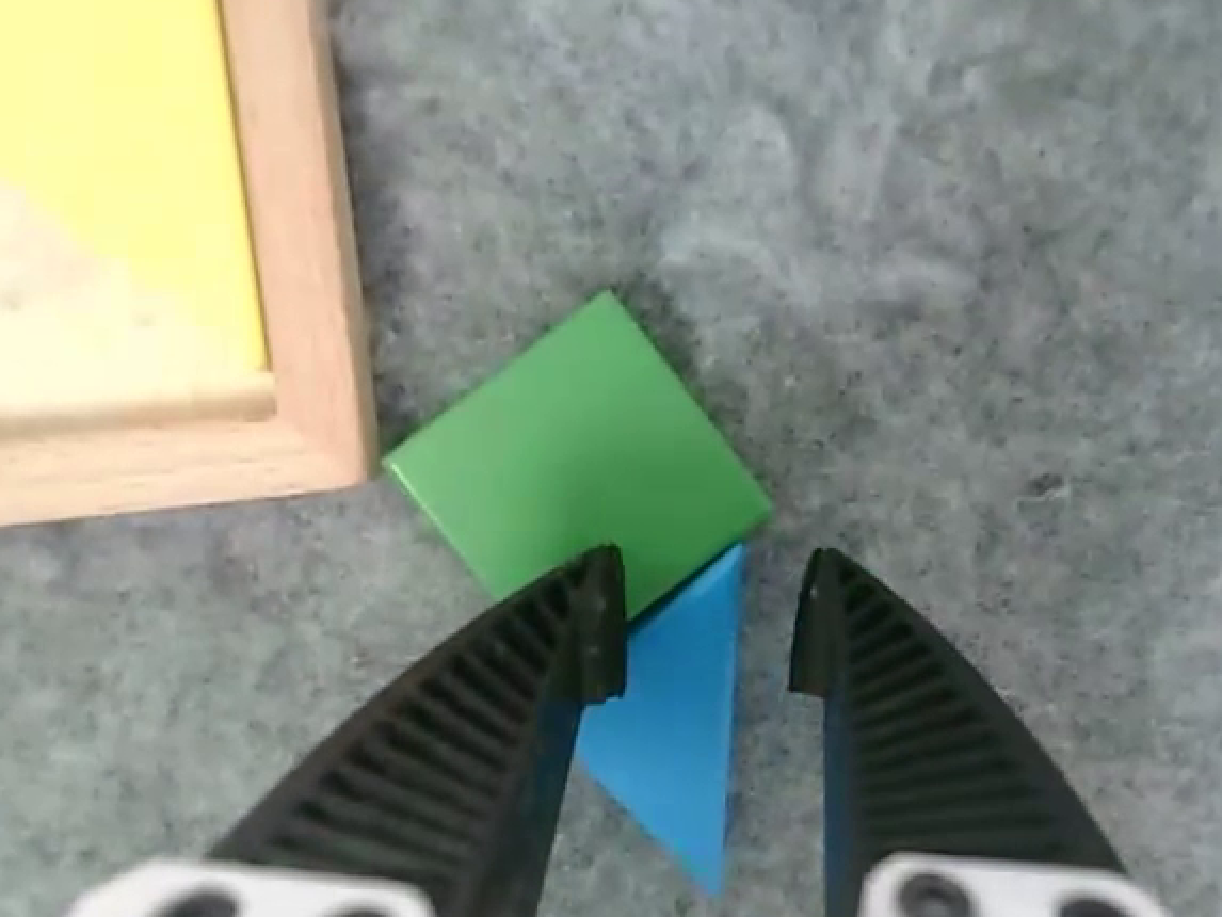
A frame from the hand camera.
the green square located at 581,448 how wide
1.4 in
